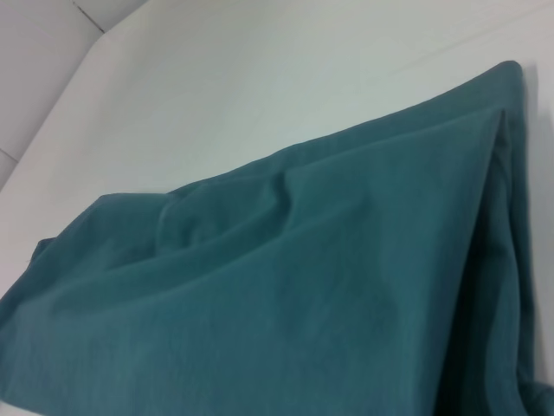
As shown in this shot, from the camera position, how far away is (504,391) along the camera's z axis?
0.716 ft

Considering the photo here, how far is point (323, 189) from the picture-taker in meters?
0.348

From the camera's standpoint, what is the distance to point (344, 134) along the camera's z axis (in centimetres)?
37.6

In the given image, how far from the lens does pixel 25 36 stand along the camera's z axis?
1.032 m

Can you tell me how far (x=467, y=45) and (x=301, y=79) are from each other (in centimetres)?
16.0

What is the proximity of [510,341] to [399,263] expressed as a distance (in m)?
0.064

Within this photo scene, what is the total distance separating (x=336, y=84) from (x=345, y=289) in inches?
8.07

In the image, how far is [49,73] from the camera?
106.4 cm

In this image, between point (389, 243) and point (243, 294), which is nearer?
point (389, 243)

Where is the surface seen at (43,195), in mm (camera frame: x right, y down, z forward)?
(-339, -22, 754)

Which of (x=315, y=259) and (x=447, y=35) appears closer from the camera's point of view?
(x=315, y=259)

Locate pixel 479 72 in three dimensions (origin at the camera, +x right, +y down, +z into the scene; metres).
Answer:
(0.123, -0.086, 0.328)

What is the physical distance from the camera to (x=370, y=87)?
39.4cm

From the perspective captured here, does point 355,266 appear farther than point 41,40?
No

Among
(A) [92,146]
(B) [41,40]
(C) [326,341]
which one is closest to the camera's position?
(C) [326,341]

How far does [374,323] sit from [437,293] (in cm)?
3.4

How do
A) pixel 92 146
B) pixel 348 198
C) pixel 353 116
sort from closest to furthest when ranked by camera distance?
pixel 348 198, pixel 353 116, pixel 92 146

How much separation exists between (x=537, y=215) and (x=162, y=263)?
27.7cm

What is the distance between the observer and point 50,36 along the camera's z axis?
1.074 meters

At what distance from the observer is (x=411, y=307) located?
0.250m

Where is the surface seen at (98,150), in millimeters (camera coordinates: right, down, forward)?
(-250, -83, 719)

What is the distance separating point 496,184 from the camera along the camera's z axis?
27.0 cm

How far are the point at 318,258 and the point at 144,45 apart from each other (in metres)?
0.708
